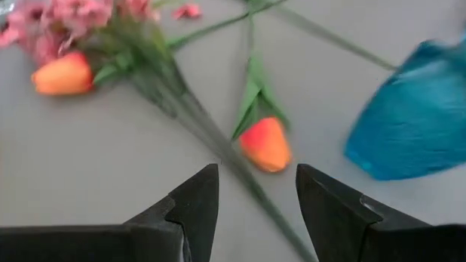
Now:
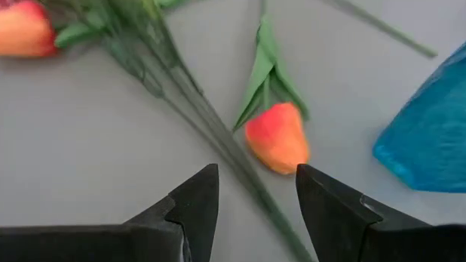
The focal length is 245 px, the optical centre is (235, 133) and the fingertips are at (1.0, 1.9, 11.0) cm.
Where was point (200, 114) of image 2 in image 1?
[205, 130]
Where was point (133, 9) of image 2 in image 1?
[149, 51]
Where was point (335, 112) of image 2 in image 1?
[312, 122]
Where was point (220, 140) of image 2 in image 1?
[221, 150]
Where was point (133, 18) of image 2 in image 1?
[150, 58]
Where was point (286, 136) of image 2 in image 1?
[272, 142]
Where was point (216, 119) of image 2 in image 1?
[217, 133]
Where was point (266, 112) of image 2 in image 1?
[255, 124]
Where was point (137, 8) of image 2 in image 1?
[152, 50]
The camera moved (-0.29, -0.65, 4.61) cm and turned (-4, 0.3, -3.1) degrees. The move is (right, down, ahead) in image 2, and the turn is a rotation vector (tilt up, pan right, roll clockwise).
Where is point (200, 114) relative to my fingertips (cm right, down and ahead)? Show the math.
Same point in image 1: (205, 130)
Lens distortion: small
Corrected for the turn = (205, 130) rotated by (4, -0.3, 3.1) degrees = (204, 111)
Disparity in x = 204 - 200 = 4 px, too small to triangulate
Depth by eye: about 16.9 cm
Right of the camera = (x - centre x) * depth / focal length = (200 - 235) * 16.9 / 245 = -2.4 cm
Down from the camera = (y - centre y) * depth / focal length = (114 - 133) * 16.9 / 245 = -1.3 cm
From the fingertips = (right, down, depth) - fingertips = (-2.4, -1.3, 16.9) - (1.0, 1.9, 11.0) = (-3.4, -3.2, 5.9) cm
Between the fingers? no
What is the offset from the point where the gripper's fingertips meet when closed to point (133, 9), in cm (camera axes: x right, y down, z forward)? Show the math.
Same point in image 1: (149, 51)
Lens distortion: small
Corrected for the turn = (149, 51) rotated by (4, -0.3, 3.1) degrees = (150, 27)
Disparity in y = 27 - 9 = 18 px
Pixels from centre = 27 - 133 = -106 px
Depth = (focal length * move down - pixels from centre * move ahead) / disparity = (245 * (-0.65) - (-106) * 4.61) / 18 = (-159.25 - (-488.66)) / 18 = 329.41 / 18 = 18.3 cm
Right of the camera: about -7.7 cm
Down from the camera: about -9.4 cm
From the fingertips = (right, down, depth) - fingertips = (-7.7, -9.4, 18.3) - (1.0, 1.9, 11.0) = (-8.7, -11.3, 7.3) cm
Between the fingers? no
